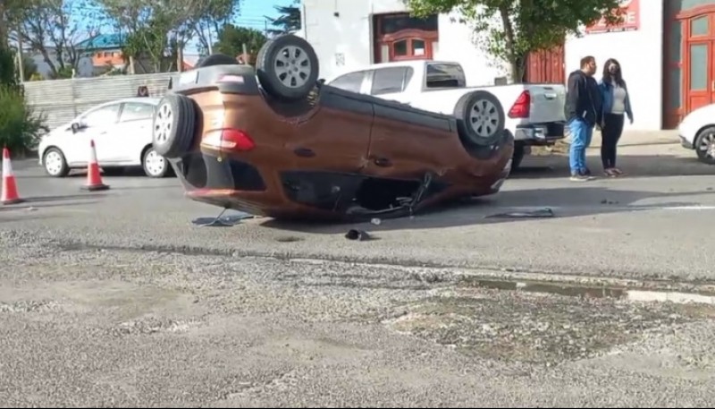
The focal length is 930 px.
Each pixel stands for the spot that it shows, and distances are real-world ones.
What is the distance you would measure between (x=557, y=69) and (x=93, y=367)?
20770 mm

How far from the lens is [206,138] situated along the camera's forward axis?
9.14 metres

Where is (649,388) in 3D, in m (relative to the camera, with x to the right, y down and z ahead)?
(1.50, 0.95, 4.78)

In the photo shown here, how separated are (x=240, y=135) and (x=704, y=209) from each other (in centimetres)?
522

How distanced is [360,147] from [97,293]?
3.47 metres

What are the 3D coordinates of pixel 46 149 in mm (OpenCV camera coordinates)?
(-6317, -1106, 18859)

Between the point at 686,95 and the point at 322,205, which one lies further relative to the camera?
the point at 686,95

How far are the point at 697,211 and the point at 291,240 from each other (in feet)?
14.7

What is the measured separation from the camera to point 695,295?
681 centimetres

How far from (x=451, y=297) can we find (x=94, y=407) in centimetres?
303

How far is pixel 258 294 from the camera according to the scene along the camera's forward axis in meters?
7.10

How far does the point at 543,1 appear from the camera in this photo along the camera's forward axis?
650 inches

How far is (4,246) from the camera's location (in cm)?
968

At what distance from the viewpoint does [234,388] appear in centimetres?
489

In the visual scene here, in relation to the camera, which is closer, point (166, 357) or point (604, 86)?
point (166, 357)

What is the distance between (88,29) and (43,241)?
4389 centimetres

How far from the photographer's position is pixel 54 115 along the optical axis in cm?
2919

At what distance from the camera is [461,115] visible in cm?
1073

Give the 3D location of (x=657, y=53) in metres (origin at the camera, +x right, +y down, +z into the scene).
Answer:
(7.36, -3.71, 22.83)

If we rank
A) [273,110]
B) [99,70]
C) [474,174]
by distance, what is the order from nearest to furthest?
1. [273,110]
2. [474,174]
3. [99,70]

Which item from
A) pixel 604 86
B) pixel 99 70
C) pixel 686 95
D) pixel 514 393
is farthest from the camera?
pixel 99 70

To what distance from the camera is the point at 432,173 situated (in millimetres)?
10500

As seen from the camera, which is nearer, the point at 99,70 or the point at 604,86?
the point at 604,86
